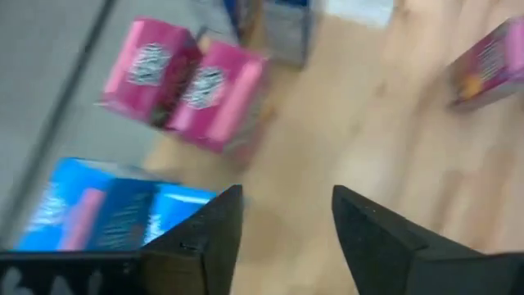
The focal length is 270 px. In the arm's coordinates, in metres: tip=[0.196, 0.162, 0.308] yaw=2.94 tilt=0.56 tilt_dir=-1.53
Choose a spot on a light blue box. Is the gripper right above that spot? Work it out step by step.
Light blue box: pixel (107, 204)
Where the gripper would land: (300, 199)
Gap right in the picture ≈ -0.125 m
Gap up in the picture ≈ -0.004 m
Picture right, in the arm's axes = (cos(yaw), sin(yaw)) = (cos(2.94), sin(2.94)) = (-0.980, 0.200)
Picture up, in the arm's axes = (-sin(yaw), cos(yaw)) = (-0.200, -0.980)
Move = gap right × picture right + gap up × picture up = -0.125 × (-0.980, 0.200) + (-0.004) × (-0.200, -0.980) = (0.123, -0.021) m
Goal = tip + move = (0.196, 0.162) + (0.123, -0.021) = (0.319, 0.141) m
Length of the move = √(0.123² + (-0.021)²) = 0.125 m
Lined up (within 0.02 m)? 0.125 ≥ 0.02, so no
